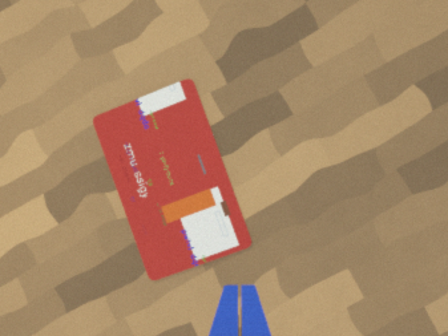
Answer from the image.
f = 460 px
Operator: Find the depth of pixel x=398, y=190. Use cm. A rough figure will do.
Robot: 21 centimetres.
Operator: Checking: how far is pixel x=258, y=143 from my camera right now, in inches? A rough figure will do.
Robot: I'd estimate 9 inches.
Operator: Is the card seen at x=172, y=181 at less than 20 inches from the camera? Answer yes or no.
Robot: Yes.
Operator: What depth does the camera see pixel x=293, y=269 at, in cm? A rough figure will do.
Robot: Estimated at 21 centimetres.
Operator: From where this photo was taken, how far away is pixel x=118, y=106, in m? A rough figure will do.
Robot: About 0.23 metres.
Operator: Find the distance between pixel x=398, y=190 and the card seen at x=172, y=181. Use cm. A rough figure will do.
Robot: It's about 11 centimetres.
